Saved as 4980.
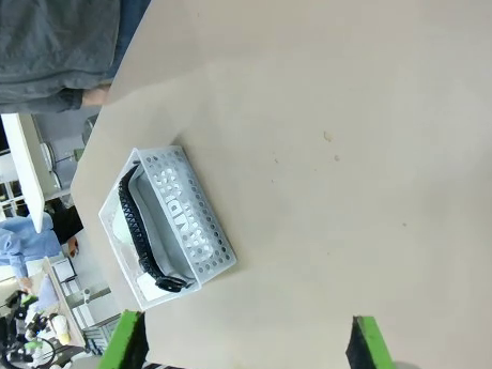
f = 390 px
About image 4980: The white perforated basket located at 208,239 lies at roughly 48.9 centimetres from the camera.
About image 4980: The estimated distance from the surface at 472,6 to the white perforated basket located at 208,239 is 39.1 centimetres.
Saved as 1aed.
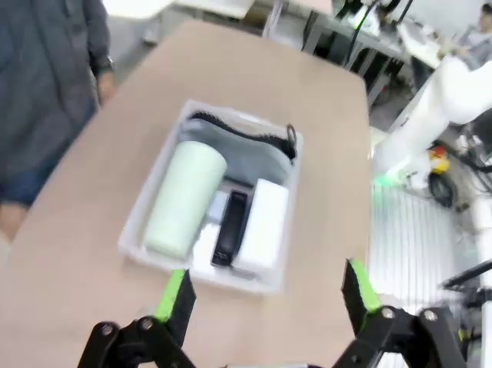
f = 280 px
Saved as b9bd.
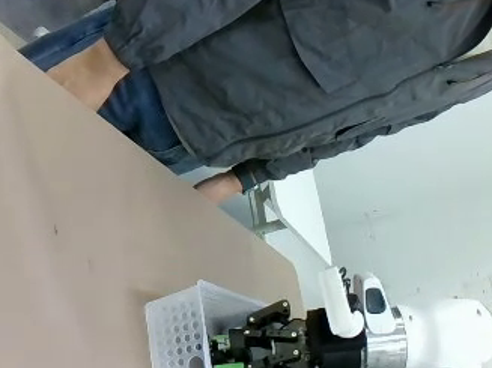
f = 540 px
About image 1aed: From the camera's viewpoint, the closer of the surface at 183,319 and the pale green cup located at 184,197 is the surface at 183,319.
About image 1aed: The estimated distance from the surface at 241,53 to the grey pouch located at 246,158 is 43.0 centimetres.
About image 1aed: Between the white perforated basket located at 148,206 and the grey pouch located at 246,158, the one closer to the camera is the white perforated basket.
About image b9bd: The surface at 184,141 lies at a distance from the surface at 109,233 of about 29.8 centimetres.
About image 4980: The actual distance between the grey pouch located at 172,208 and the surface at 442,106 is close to 33.4 centimetres.
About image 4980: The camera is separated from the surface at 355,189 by 33.4 centimetres.
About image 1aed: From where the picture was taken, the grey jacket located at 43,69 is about 31.3 centimetres away.
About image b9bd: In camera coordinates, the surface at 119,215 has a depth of 59.9 centimetres.
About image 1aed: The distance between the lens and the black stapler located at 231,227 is 41.3 centimetres.
